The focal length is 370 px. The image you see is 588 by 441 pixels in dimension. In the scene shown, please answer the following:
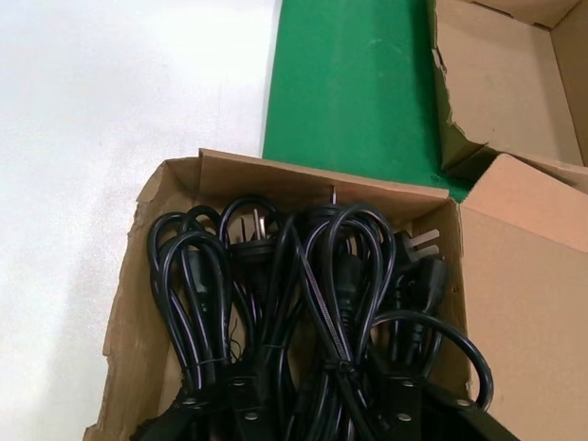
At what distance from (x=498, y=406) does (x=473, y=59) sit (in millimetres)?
347

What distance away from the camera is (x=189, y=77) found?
0.31m

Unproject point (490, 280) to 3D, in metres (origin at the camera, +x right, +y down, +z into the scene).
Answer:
(0.140, 0.043, 0.263)

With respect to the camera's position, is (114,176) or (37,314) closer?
(37,314)

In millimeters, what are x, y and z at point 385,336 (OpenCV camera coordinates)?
(64, 80, 257)

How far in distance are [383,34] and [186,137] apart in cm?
23.6

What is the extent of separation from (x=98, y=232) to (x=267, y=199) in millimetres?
118

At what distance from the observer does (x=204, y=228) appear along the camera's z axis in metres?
0.26

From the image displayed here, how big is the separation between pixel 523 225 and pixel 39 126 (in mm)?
379

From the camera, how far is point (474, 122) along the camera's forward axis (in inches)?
14.61

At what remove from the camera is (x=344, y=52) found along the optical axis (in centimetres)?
35.9

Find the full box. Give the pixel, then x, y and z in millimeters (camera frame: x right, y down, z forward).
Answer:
[155,278], at (-83, 34, 220)

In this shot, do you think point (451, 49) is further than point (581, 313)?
Yes

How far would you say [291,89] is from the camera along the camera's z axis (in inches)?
12.93

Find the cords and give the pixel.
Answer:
(302, 305)

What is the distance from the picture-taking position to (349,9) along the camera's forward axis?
14.98 inches

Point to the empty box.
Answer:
(500, 78)

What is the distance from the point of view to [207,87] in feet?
1.02

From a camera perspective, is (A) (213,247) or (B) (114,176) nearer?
(A) (213,247)

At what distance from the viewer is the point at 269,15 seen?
0.35 meters
